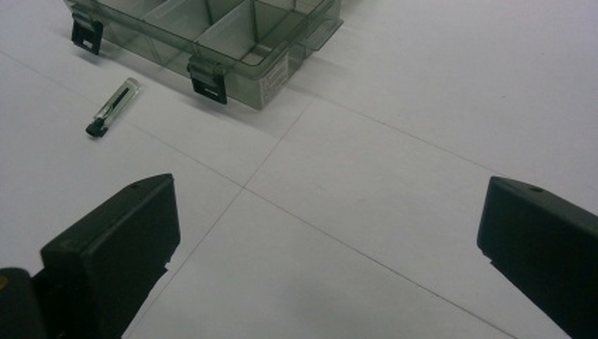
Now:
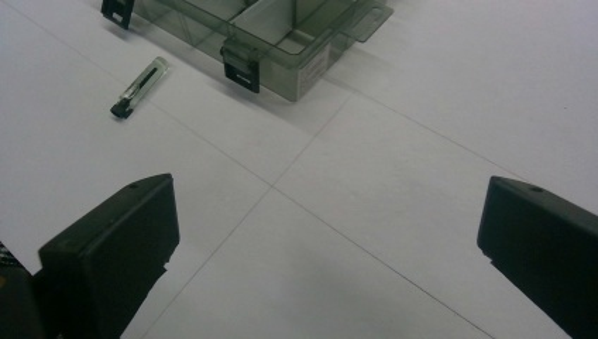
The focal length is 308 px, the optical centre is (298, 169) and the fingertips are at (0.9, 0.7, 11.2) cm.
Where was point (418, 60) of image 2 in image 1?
[371, 63]
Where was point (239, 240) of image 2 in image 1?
[215, 240]
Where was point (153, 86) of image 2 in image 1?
[126, 105]
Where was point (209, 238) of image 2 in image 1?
[187, 240]
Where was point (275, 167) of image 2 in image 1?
[245, 169]
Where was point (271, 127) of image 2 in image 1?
[240, 134]
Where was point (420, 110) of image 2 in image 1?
[377, 109]
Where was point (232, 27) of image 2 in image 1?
[196, 45]
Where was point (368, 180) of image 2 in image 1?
[334, 175]
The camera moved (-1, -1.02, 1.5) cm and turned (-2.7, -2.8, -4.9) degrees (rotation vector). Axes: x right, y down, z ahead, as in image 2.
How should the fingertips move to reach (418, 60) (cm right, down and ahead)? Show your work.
Same point in image 1: (371, 63)
Lens distortion: small
Corrected for the turn = (371, 63) rotated by (2.7, 2.8, 4.9) degrees = (398, 52)
Disparity in x = 398 - 418 = -20 px
Pixels from centre = 398 - 298 = 100 px
Depth = (focal length · move right - pixels from centre · move ahead) / disparity = (308 · (-1) - 100 · 1.5) / (-20) = (-308 - 150) / (-20) = -458 / (-20) = 22.9 cm
Right of the camera = (x - centre x) · depth / focal length = (418 - 298) · 22.9 / 308 = 8.9 cm
Down from the camera = (y - centre y) · depth / focal length = (60 - 169) · 22.9 / 308 = -8.1 cm
Offset = (right, down, depth) - fingertips = (8.9, -8.1, 22.9) - (0.9, 0.7, 11.2) = (8.0, -8.8, 11.7) cm
Between the fingers? no
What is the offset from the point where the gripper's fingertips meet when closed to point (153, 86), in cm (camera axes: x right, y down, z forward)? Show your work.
Same point in image 1: (126, 105)
Lens distortion: small
Corrected for the turn = (126, 105) rotated by (2.7, 2.8, 4.9) degrees = (150, 78)
Disparity in y = 78 - 86 = -8 px, too small to triangulate
Depth by eye ≈ 21.2 cm
Right of the camera = (x - centre x) · depth / focal length = (153 - 298) · 21.2 / 308 = -10.0 cm
Down from the camera = (y - centre y) · depth / focal length = (86 - 169) · 21.2 / 308 = -5.7 cm
Offset = (right, down, depth) - fingertips = (-10.0, -5.7, 21.2) - (0.9, 0.7, 11.2) = (-10.9, -6.4, 10.0) cm
Between the fingers? no
